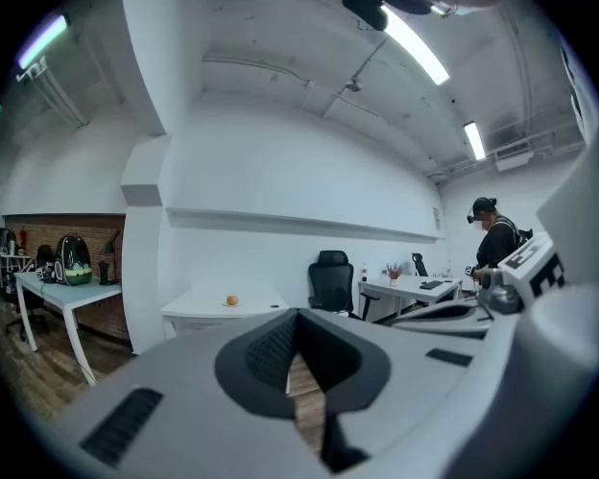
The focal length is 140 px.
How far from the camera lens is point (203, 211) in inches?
46.03

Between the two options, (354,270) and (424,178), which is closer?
(354,270)

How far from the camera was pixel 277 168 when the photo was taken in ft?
4.554

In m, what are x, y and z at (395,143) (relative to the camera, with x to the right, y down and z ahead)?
(1.772, -1.784, 2.097)

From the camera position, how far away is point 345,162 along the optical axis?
174.9cm

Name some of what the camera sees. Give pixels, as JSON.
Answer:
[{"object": "person", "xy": [492, 245]}]

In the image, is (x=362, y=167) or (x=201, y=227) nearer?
(x=201, y=227)

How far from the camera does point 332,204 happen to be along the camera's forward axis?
5.198 feet

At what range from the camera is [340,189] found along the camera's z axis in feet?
5.428

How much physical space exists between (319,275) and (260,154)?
141.4 cm

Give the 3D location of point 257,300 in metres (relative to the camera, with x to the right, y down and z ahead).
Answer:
(-0.312, 0.460, 1.014)

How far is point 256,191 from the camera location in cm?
128.8

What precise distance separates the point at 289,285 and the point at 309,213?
0.777 meters

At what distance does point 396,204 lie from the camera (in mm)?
2090

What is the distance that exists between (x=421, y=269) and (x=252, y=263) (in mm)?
2629

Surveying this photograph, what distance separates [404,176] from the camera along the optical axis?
2.346m

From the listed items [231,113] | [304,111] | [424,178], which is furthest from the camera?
[424,178]

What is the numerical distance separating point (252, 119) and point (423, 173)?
4.007m
